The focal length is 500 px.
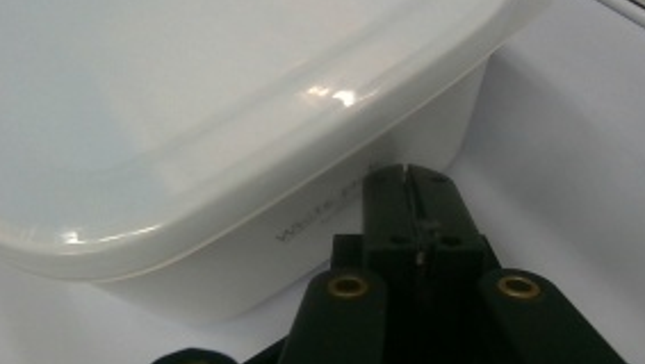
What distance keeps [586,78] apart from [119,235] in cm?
14.5

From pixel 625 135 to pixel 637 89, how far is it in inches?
0.72

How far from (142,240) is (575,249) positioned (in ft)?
0.36

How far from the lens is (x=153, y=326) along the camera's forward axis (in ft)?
0.42

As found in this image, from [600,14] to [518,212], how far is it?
8.4cm

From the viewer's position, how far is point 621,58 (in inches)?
6.08

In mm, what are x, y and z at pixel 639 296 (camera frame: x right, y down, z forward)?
(80, 29, 119)

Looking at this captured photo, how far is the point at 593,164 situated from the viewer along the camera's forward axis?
13.8 centimetres

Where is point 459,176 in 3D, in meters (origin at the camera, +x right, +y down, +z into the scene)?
(0.039, -0.002, 0.140)

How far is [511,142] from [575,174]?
2.0 centimetres

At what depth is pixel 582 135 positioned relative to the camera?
0.468 ft

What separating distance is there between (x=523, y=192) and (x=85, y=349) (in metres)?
0.12

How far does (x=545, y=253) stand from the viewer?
0.13 m

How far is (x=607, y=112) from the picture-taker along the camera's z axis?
145mm

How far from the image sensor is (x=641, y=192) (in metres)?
0.13

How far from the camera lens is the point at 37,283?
139 millimetres

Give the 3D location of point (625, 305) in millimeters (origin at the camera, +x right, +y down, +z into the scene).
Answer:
(76, 31, 118)

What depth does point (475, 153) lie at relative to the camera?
0.14m
